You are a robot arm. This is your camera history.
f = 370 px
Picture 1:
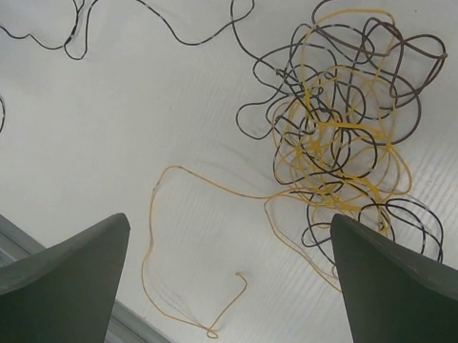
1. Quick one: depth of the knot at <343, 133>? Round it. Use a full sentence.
The estimated depth of the knot at <343, 133> from the camera is 30 cm.
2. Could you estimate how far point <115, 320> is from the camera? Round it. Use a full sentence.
The distance from the camera to point <115, 320> is 40 cm.
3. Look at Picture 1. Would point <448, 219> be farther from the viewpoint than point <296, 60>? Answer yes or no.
No
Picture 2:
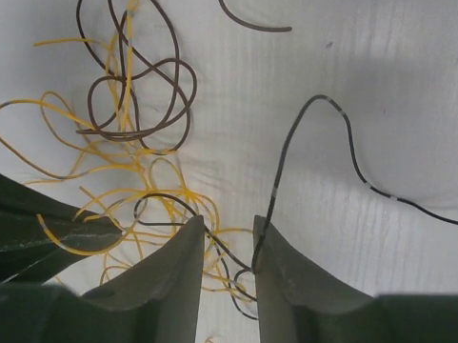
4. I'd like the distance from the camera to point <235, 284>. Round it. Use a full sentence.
Point <235, 284> lies at roughly 23 cm from the camera.
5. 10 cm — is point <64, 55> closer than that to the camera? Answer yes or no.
No
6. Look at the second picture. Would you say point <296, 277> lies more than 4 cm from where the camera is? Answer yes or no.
Yes
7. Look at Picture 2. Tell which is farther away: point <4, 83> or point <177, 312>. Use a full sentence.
Comparing point <177, 312> and point <4, 83>, the more distant object is point <4, 83>.
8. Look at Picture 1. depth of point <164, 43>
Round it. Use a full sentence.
The camera depth at point <164, 43> is 36 cm.
